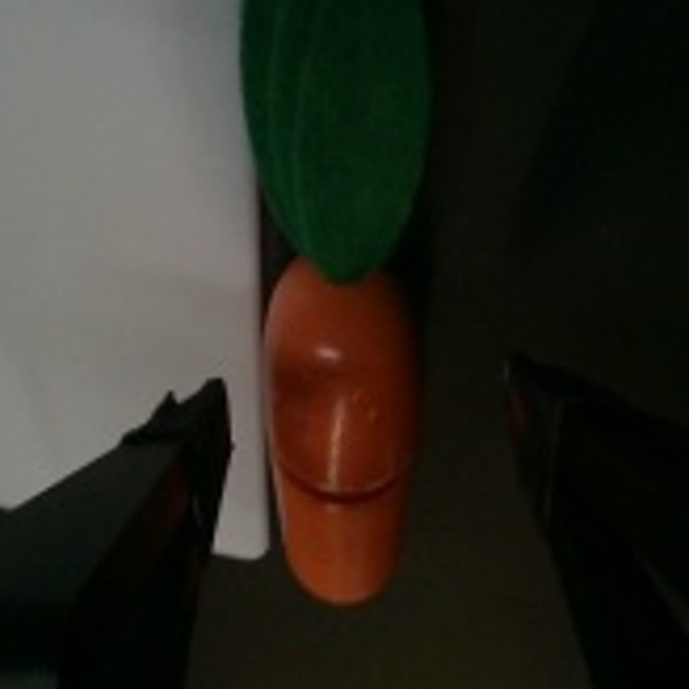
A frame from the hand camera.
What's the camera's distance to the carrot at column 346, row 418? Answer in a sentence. The picture puts the carrot at column 346, row 418 at a depth of 12.8 cm.
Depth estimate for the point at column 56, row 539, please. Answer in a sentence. Along the camera's viewing axis, the point at column 56, row 539 is 8.4 cm out.
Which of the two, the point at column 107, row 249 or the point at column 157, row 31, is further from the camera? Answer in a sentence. From the camera's viewpoint, the farther of the point at column 107, row 249 and the point at column 157, row 31 is the point at column 107, row 249.
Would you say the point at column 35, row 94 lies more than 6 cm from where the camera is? Yes.
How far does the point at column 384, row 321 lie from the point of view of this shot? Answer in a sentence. The point at column 384, row 321 lies at roughly 12.9 cm from the camera.
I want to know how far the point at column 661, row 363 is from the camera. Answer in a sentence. In this image, the depth of the point at column 661, row 363 is roughly 14.6 cm.
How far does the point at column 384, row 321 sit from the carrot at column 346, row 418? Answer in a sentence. The distance of the carrot at column 346, row 418 from the point at column 384, row 321 is about 1.6 cm.
